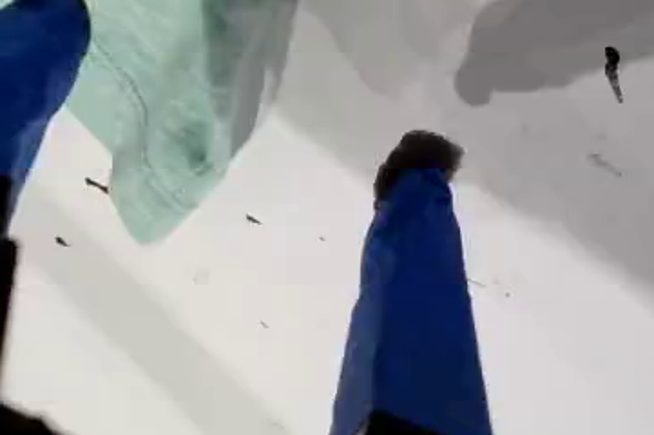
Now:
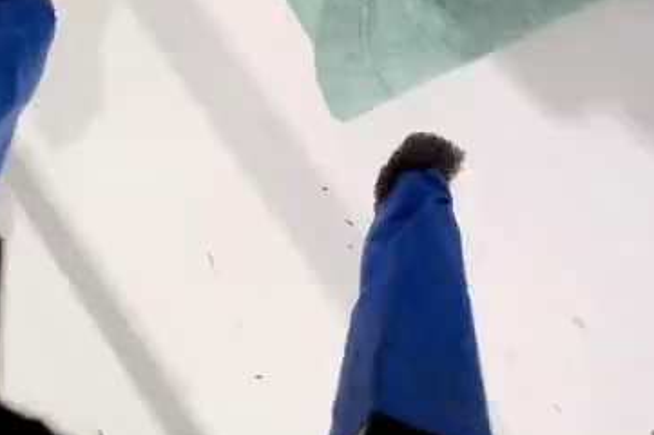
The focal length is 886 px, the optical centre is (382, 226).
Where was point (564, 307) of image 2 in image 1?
[232, 208]
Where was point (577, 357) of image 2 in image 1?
[266, 264]
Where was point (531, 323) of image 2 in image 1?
[211, 236]
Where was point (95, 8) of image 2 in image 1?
out of view
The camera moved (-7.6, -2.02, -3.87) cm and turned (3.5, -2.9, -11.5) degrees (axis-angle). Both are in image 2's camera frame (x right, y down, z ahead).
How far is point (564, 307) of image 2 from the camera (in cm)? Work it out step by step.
In image 1: (232, 208)
Lens distortion: small
With the camera's turn undone = (232, 208) rotated by (-3.5, 2.9, 11.5) degrees = (279, 237)
Parallax in x = 279 - 564 = -285 px
Pixels from centre = 279 - 382 = -103 px
Depth = (focal length * move right - pixels from centre * move ahead) / parallax = (886 * (-7.6) - (-103) * (-3.87)) / (-285) = (-6733.6 - 398.61) / (-285) = -7132.21 / (-285) = 25.0 cm
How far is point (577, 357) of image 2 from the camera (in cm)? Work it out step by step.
In image 1: (266, 264)
Lens distortion: small
With the camera's turn undone = (266, 264) rotated by (-3.5, 2.9, 11.5) degrees = (300, 298)
Parallax in x = 300 - 577 = -277 px
Pixels from centre = 300 - 382 = -82 px
Depth = (focal length * move right - pixels from centre * move ahead) / parallax = (886 * (-7.6) - (-82) * (-3.87)) / (-277) = (-6733.6 - 317.34) / (-277) = -7050.94 / (-277) = 25.5 cm
